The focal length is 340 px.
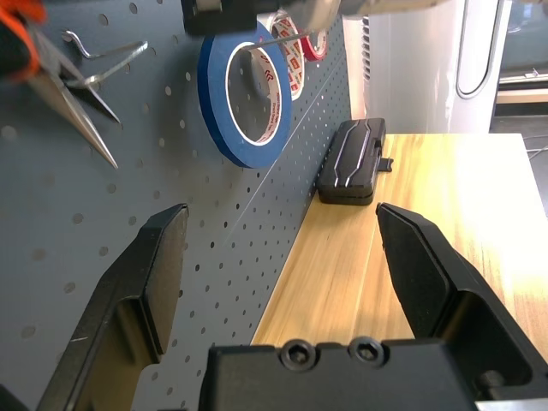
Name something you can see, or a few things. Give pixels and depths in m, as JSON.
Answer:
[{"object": "blue tape roll", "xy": [225, 106], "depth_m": 0.232}]

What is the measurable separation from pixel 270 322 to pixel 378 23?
2.765 feet

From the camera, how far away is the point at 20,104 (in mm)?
137

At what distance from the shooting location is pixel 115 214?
184mm

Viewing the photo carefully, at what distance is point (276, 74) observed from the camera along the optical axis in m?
0.29

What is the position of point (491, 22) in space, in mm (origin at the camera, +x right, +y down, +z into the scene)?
(520, -439, 792)

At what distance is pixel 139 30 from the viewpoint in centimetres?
19.1

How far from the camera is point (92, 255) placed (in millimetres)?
173

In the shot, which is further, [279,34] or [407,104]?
[407,104]

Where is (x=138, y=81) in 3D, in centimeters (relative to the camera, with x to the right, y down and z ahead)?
(-7.7, -7.2, 19.2)

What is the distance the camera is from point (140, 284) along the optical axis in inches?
3.19

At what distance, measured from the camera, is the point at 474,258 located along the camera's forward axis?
0.38 meters

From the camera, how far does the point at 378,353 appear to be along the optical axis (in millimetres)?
62

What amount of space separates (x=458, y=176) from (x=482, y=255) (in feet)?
0.49

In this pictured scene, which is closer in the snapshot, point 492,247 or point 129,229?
point 129,229

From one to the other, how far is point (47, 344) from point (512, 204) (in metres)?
0.50

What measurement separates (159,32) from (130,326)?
0.19 meters

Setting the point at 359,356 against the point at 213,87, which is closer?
the point at 359,356
